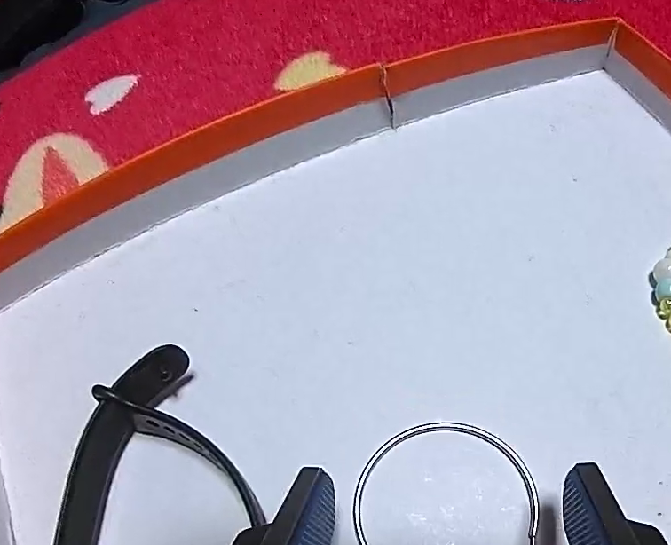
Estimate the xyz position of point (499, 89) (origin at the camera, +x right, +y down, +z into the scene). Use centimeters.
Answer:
(6.7, -8.0, 21.8)

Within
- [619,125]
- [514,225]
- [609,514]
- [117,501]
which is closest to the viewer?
[609,514]

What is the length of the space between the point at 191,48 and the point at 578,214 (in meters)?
0.22

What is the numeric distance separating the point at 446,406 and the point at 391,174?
0.09 m

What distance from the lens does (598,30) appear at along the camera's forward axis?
0.21 m

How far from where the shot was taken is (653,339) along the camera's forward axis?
151 millimetres

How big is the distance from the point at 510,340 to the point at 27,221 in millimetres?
172

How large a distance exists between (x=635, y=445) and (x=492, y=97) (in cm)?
15.4

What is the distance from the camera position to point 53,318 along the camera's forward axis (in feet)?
0.61

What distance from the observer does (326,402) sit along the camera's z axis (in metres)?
0.15

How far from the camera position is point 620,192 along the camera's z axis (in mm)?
186

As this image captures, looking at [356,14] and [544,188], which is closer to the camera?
[544,188]

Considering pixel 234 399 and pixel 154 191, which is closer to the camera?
pixel 234 399

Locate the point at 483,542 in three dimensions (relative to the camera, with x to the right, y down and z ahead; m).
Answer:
(0.037, 0.071, 0.127)

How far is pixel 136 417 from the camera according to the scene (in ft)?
0.48

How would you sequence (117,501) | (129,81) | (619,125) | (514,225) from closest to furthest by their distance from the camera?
(117,501) < (514,225) < (619,125) < (129,81)

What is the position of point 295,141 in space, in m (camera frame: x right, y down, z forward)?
(-0.016, -0.049, 0.202)

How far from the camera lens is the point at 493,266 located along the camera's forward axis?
0.568 feet

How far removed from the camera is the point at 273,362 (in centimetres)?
16.4

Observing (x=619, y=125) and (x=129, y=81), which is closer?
(x=619, y=125)

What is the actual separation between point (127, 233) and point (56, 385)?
0.06 meters

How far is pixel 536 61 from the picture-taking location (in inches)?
8.41

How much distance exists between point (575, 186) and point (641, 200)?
0.087ft
